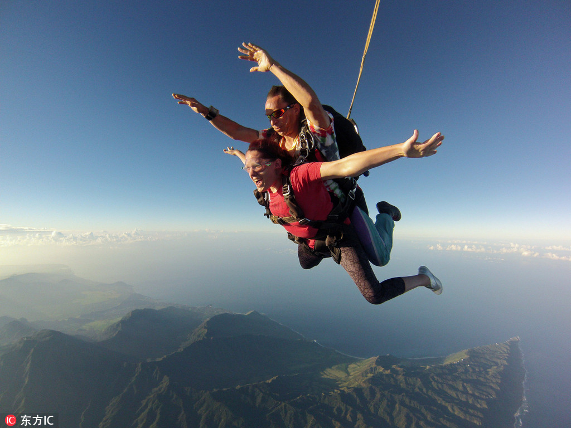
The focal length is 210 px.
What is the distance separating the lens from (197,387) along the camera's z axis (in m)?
71.1

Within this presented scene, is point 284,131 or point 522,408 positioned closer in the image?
point 284,131

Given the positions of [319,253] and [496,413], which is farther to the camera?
[496,413]

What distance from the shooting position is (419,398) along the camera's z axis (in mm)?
73875

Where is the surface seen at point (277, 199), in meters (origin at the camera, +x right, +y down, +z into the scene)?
(-0.11, -0.20, 2.86)

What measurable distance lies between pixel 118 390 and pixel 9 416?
6897cm

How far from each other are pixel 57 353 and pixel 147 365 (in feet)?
113

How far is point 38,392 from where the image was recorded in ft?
235

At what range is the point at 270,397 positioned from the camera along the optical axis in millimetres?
67750

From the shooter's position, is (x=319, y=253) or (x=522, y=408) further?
(x=522, y=408)

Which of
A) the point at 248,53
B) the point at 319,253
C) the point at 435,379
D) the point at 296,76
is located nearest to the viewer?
the point at 296,76

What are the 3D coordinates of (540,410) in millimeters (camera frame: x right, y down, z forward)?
(90894, 70186, 76562)

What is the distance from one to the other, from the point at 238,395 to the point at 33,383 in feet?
237

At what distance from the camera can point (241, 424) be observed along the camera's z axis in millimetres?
60094

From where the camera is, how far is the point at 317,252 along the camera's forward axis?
3.74 meters

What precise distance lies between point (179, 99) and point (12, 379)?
13297cm

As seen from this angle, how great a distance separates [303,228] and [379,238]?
1.42 m

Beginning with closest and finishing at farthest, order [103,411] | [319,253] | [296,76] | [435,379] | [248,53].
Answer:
[296,76]
[248,53]
[319,253]
[103,411]
[435,379]

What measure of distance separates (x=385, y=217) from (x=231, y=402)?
85646 millimetres

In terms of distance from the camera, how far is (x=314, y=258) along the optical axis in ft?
13.2

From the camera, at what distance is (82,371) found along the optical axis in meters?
76.4

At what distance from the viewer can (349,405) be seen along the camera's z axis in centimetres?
6806

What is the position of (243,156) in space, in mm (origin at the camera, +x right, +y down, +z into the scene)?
(-747, -1024, 3803)
